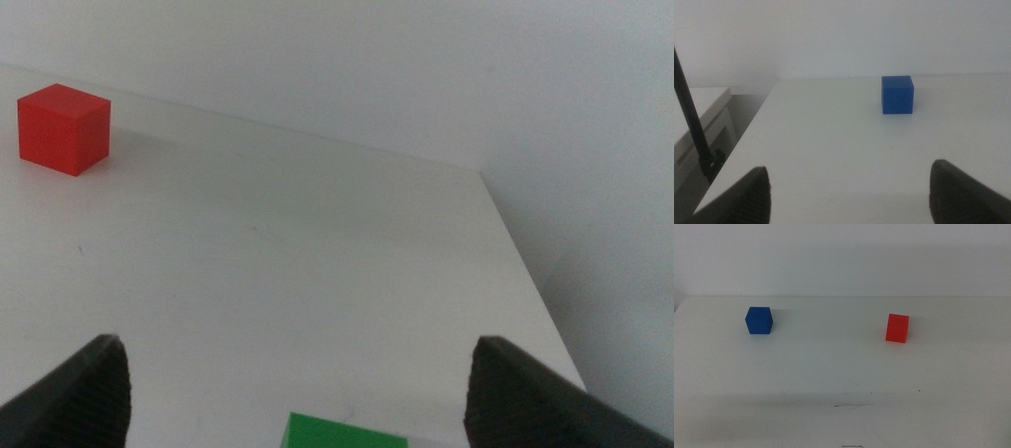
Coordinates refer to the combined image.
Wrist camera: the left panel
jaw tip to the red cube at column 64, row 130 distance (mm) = 376
